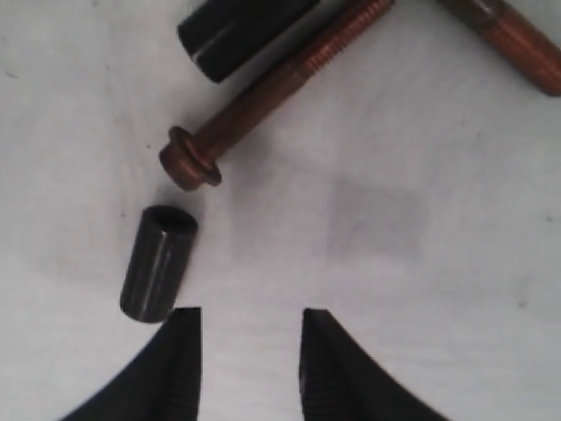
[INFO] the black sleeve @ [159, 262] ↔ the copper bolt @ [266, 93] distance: 6.0 cm
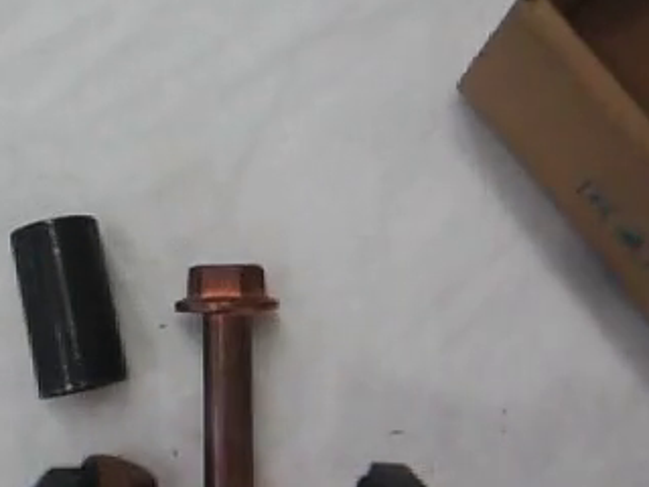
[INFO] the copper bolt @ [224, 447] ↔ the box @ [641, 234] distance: 8.6 cm
